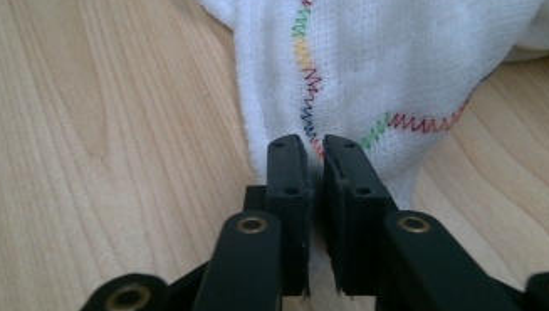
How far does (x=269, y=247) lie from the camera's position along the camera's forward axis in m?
0.062

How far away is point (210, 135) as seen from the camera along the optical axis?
0.393 ft

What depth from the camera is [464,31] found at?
87 millimetres

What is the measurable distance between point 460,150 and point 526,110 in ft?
0.109

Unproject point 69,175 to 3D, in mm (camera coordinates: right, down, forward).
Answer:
(-62, 6, 112)

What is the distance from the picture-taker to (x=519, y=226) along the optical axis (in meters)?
0.114

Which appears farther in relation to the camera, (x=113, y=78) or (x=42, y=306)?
(x=113, y=78)

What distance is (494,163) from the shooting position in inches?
4.78

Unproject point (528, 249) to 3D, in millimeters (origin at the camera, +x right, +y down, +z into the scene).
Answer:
(78, 29, 111)

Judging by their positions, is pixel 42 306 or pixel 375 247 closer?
pixel 375 247

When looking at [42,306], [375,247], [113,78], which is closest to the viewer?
[375,247]

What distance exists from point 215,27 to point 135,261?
0.086 meters

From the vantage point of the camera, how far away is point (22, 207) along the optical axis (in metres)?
0.108

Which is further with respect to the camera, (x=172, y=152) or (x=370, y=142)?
(x=172, y=152)

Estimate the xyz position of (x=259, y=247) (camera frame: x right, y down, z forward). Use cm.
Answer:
(-0.2, 1.5, 6.2)

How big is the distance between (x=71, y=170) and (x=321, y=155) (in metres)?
0.077

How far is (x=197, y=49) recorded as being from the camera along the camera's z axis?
13.2 cm

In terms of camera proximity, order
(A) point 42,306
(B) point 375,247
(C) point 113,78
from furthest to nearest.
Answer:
(C) point 113,78
(A) point 42,306
(B) point 375,247

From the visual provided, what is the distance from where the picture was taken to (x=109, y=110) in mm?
121

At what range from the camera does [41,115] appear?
0.119 metres

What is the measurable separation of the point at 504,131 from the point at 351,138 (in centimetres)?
6.8

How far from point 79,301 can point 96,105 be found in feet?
0.198
